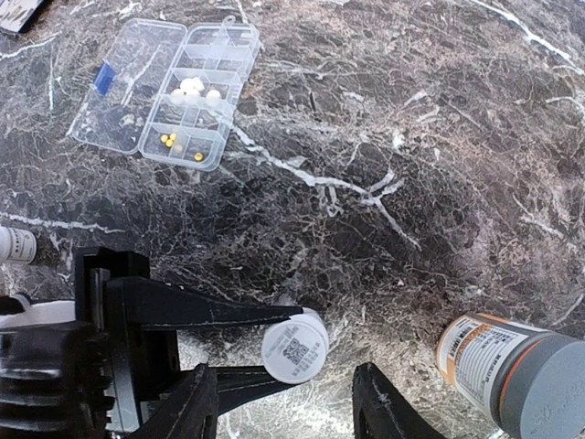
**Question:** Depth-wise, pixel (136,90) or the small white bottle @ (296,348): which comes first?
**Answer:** the small white bottle @ (296,348)

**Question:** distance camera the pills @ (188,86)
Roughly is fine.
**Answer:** ~22 centimetres

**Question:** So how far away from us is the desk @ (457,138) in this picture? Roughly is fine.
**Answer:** ~20 centimetres

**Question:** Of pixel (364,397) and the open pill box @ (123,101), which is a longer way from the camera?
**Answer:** the open pill box @ (123,101)

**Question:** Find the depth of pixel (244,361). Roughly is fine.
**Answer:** ~20 centimetres

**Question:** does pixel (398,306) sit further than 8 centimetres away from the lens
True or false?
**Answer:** true

